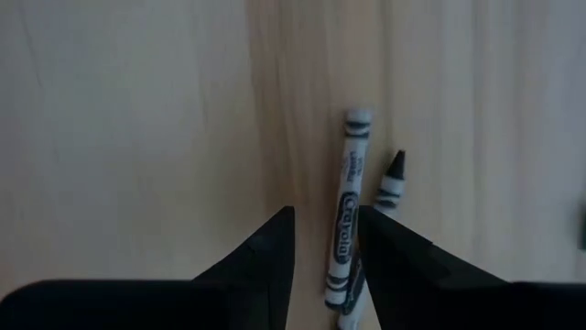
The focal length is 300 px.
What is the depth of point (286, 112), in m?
0.11
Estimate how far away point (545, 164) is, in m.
0.13
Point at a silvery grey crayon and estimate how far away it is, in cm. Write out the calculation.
Location: (359, 117)
Edges: (332, 307), (359, 109)
Size in the image = sqrt((359 - 332)^2 + (307 - 109)^2) = 200 px
Physical size: about 8.1 cm
Distance from the camera = focal length * physical size / size in the image = 300 * 8.1 / 200 = 12.2 cm
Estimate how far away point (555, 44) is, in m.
0.12
